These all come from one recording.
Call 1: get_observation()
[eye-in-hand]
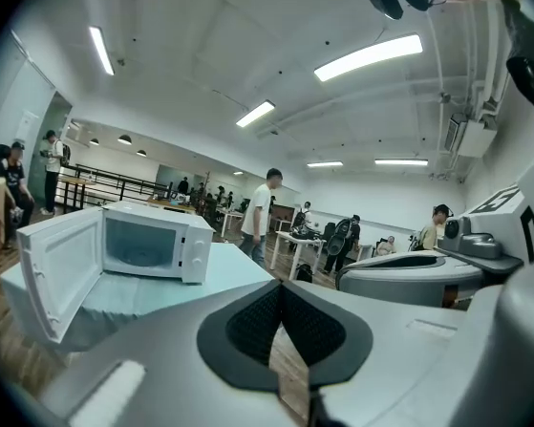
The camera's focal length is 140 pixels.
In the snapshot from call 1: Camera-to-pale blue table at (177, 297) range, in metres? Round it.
0.4 meters

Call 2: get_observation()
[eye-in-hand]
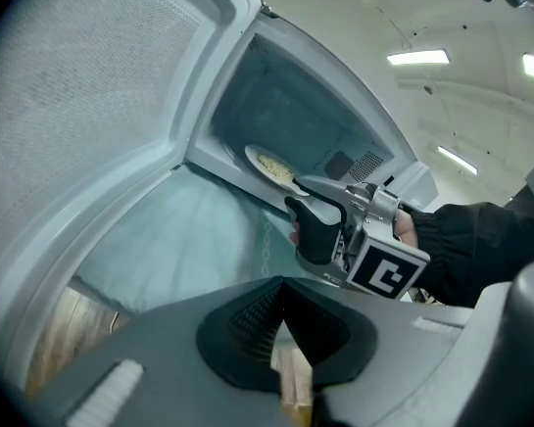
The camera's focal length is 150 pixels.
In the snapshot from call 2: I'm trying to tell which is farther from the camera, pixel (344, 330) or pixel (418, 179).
pixel (418, 179)

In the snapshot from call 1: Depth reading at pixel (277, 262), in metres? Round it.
3.1 meters

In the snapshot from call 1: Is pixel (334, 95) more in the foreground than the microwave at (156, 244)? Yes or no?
no

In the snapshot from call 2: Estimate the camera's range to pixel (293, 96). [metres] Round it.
0.3 meters

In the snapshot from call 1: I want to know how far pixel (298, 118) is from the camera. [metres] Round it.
3.2 meters

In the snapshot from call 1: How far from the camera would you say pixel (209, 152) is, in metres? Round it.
3.8 meters

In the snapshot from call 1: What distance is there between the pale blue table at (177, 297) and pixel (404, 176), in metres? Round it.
5.5 meters

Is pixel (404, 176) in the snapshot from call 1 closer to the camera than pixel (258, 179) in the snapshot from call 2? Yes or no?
no

